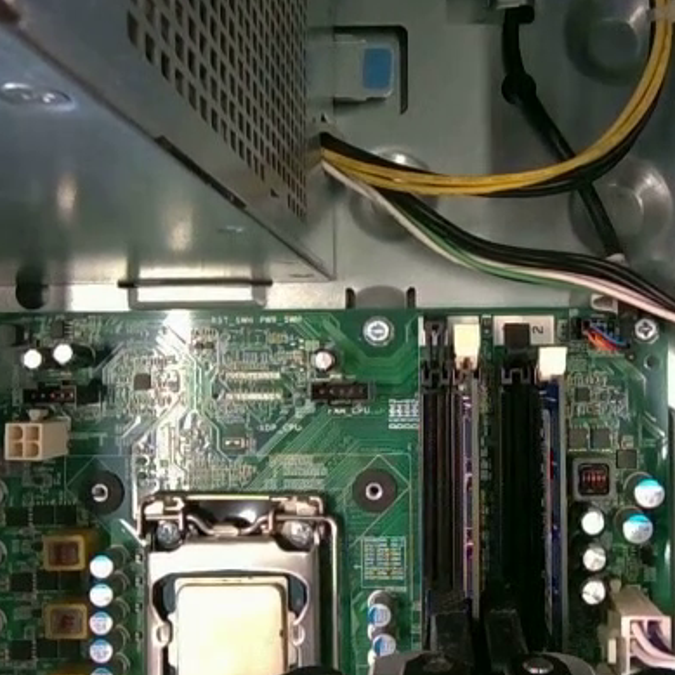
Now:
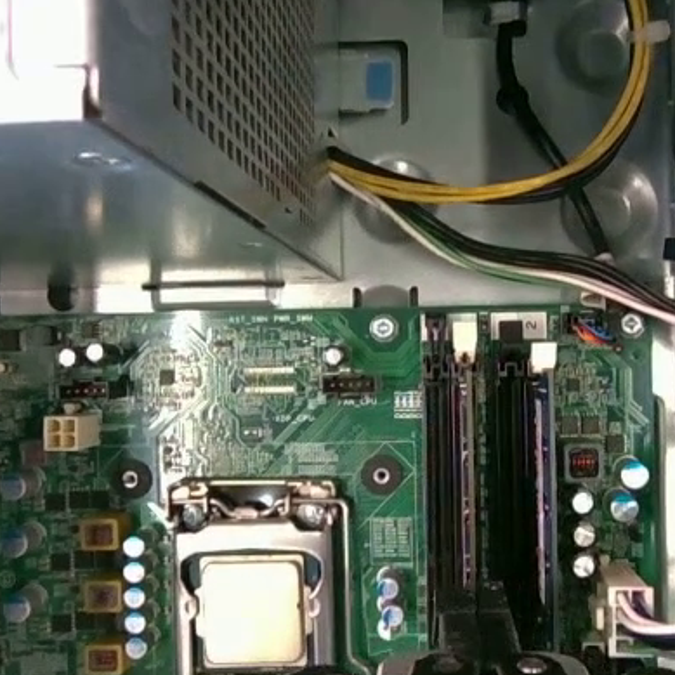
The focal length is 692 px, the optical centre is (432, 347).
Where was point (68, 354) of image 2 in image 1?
[34, 356]
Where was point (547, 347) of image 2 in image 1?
[556, 353]
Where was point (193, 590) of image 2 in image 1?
[166, 615]
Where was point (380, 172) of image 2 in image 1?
[377, 161]
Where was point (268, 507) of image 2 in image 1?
[249, 524]
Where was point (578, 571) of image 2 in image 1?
[587, 598]
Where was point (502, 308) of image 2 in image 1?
[506, 310]
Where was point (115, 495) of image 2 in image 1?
[83, 509]
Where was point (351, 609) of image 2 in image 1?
[339, 637]
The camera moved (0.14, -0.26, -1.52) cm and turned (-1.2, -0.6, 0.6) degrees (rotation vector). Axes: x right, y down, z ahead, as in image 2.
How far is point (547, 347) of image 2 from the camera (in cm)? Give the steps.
Same point in image 1: (556, 353)
Lens distortion: small
Corrected for the turn = (556, 353) rotated by (1.2, 0.6, -0.6) degrees = (563, 337)
Parallax in x = 563 − 547 = 16 px
Pixels from centre = 563 − 432 = 131 px
Depth = (focal length × move right − pixels from centre × move ahead) ÷ parallax = (692 × 0.14 − 131 × (-1.52)) ÷ 16 = (96.88 − (-199.12)) ÷ 16 = 296 ÷ 16 = 18.5 cm
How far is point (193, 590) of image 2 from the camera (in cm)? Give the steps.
Same point in image 1: (166, 615)
Lens distortion: small
Corrected for the turn = (166, 615) rotated by (1.2, 0.6, -0.6) degrees = (179, 600)
Parallax in x = 179 − 193 = -14 px
Pixels from centre = 179 − 432 = -253 px
Depth = (focal length × move right − pixels from centre × move ahead) ÷ parallax = (692 × 0.14 − (-253) × (-1.52)) ÷ (-14) = (96.88 − 384.56) ÷ (-14) = -287.68 ÷ (-14) = 20.5 cm
